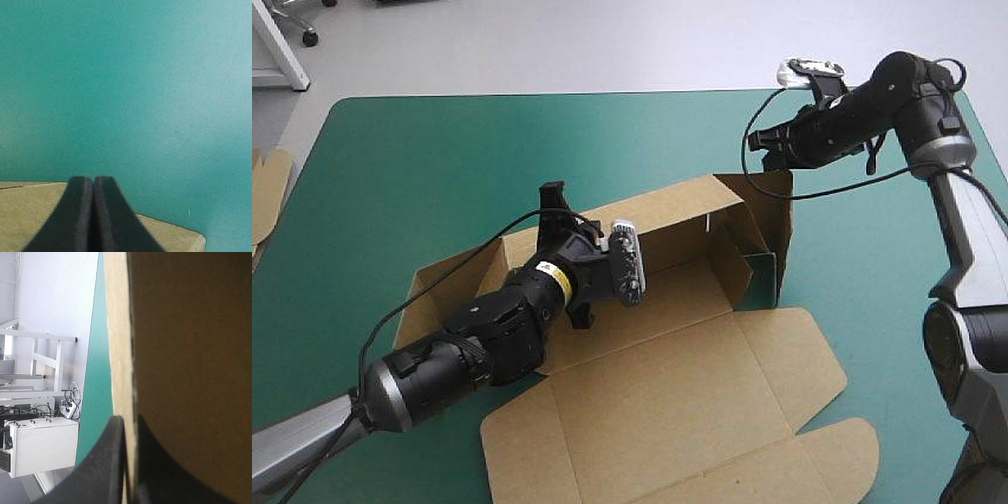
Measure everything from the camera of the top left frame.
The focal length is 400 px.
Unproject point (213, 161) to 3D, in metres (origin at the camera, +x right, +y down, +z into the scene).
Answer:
(0.056, 0.023, 0.275)

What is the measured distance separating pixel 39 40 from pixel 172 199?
15.8 cm

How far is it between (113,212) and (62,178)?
8.39 inches

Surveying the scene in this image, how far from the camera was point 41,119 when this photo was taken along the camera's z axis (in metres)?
0.313

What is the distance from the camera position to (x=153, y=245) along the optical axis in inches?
3.38

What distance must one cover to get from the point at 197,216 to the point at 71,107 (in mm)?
117

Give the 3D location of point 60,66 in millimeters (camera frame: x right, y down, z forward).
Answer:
(-51, -46, 310)

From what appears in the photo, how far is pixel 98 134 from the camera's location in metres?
0.300

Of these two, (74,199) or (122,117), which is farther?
(122,117)

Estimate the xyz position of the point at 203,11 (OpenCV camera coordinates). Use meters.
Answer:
(0.052, -0.079, 0.279)

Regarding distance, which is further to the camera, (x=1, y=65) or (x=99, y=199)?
(x=1, y=65)

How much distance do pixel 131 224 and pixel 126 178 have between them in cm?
20.0

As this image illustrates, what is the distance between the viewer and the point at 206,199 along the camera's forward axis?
0.276 meters

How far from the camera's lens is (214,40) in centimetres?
27.6

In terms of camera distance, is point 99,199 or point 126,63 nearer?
point 99,199

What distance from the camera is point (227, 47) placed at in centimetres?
27.3

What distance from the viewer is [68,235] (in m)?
0.086

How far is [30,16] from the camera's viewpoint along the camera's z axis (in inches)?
12.57

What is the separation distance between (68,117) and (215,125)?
107mm

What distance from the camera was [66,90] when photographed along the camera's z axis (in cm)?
30.9

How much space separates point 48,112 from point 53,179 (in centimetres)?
5.1
